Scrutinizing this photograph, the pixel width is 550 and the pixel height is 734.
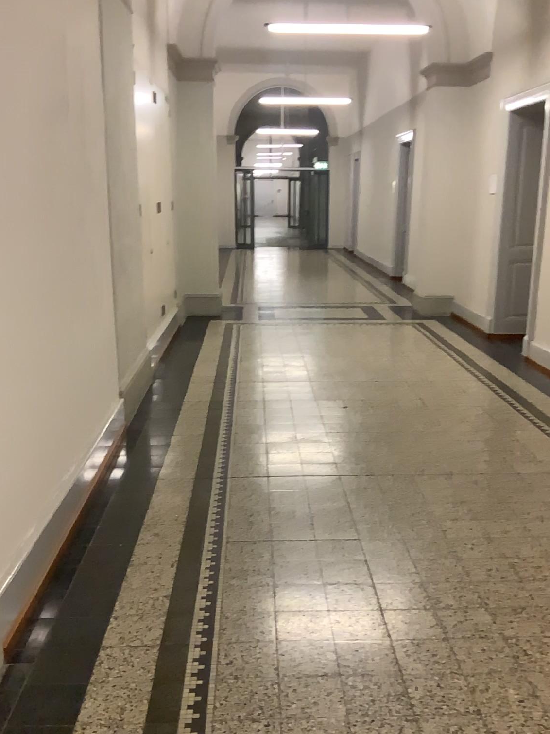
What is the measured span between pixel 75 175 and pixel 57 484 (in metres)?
1.49

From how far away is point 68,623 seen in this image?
2.77 meters

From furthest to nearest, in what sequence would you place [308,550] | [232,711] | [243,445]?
[243,445], [308,550], [232,711]

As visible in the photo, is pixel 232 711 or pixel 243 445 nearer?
pixel 232 711

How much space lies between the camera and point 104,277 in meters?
4.57

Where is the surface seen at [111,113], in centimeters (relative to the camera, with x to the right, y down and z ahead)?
(-101, -157, 485)

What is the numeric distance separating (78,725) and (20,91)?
7.11ft

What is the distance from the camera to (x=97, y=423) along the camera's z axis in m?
4.38

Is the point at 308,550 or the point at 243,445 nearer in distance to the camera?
the point at 308,550

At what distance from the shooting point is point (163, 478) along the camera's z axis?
4206 mm

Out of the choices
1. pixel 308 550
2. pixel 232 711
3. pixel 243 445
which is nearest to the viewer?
pixel 232 711

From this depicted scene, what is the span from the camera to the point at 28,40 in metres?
2.98

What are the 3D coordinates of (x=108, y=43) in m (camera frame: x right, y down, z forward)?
(-0.99, -1.92, 4.64)

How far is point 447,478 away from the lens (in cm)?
418

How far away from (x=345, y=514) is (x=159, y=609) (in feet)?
3.83

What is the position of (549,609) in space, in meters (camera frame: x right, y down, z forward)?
(1.03, 0.91, 2.86)

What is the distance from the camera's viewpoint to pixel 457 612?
284cm

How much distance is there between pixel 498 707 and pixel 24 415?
1916 millimetres

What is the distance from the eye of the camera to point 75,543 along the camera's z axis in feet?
11.3

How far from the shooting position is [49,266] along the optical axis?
3.32m

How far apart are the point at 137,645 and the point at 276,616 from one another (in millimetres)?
509

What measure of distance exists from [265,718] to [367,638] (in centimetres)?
55
